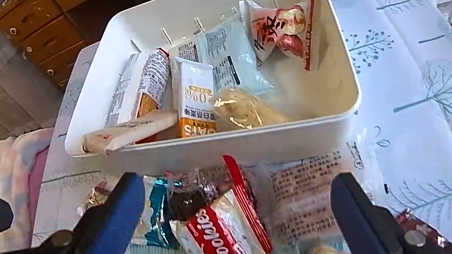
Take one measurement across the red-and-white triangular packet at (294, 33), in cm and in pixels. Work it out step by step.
Physical size ≈ 9.0 cm
Endpoints: (248, 33), (319, 33)
Size in the image = 319 - 248 = 71 px
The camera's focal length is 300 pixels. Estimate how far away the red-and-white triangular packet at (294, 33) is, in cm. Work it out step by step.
Depth = focal length × physical size / size in the image = 300 × 9.0 / 71 = 38.0 cm
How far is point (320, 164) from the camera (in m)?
0.26
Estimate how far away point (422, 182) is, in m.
0.25
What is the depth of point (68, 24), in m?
1.11
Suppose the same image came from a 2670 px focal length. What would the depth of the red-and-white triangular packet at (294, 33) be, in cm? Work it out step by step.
Depth = focal length × physical size / size in the image = 2670 × 9.0 / 71 = 338.5 cm
